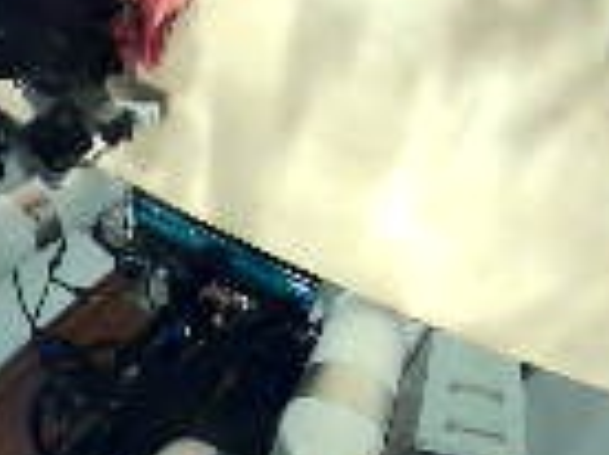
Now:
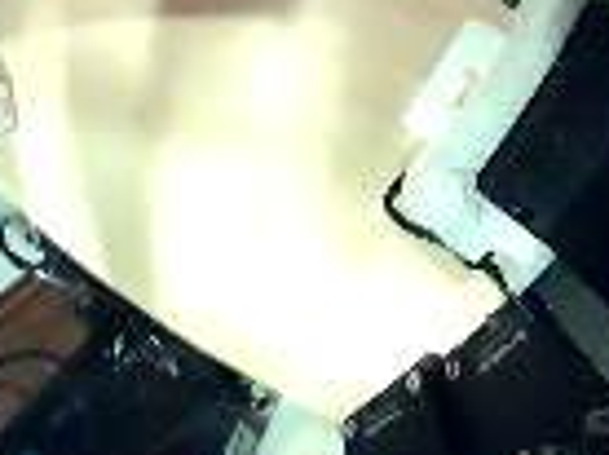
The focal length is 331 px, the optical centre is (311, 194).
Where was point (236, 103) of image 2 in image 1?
[311, 85]
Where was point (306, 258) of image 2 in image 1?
[349, 161]
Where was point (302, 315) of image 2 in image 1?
[349, 202]
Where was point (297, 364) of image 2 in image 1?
[348, 246]
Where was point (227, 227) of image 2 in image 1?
[306, 152]
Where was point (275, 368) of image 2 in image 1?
[334, 256]
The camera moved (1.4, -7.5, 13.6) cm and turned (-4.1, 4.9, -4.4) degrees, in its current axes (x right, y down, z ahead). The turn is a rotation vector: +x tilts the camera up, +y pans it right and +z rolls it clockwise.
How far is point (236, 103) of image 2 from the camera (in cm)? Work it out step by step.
Same point in image 1: (311, 85)
Lens distortion: small
Corrected for the turn = (311, 85) rotated by (4.1, -4.9, 4.4) degrees = (292, 57)
Shift in x = 292 - 236 = 56 px
Pixels from centre = 292 - 311 = -19 px
Depth = (focal length * move right - pixels from centre * move ahead) / shift = (331 * 1.4 - (-19) * 13.6) / 56 = (463.4 - (-258.4)) / 56 = 721.8 / 56 = 12.9 cm
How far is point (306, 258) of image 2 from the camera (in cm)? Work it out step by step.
Same point in image 1: (349, 161)
Lens distortion: small
Corrected for the turn = (349, 161) rotated by (4.1, -4.9, 4.4) degrees = (324, 139)
Shift in y = 139 - 258 = -119 px
Pixels from centre = 139 - 194 = -55 px
Depth = (focal length * move down - pixels from centre * move ahead) / shift = (331 * (-7.5) - (-55) * 13.6) / (-119) = (-2482.5 - (-748)) / (-119) = -1734.5 / (-119) = 14.6 cm
